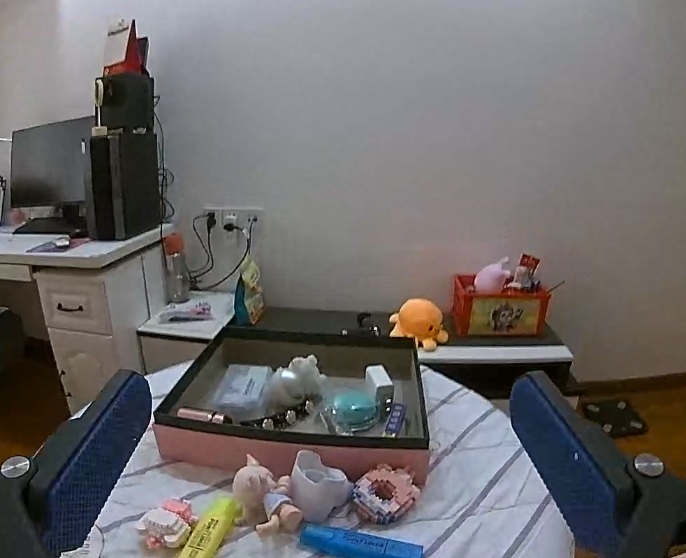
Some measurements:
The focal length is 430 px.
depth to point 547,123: 142.0 centimeters
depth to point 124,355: 128.5 centimeters
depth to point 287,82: 145.8 centimeters
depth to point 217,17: 139.9 centimeters
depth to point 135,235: 139.1 centimeters
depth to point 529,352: 130.8 centimeters
